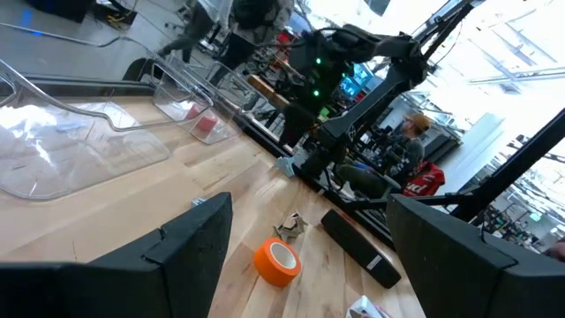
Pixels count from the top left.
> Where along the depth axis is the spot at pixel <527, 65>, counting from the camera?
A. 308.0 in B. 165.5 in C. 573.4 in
B.
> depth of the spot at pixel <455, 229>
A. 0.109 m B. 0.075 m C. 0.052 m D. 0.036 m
B.
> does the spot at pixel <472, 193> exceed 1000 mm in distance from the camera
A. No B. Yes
A.
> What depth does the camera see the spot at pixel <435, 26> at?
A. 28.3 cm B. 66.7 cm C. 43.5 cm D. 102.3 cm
B.
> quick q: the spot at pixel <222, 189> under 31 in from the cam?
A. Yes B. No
A.
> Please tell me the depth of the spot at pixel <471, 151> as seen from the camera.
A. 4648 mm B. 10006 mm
A.
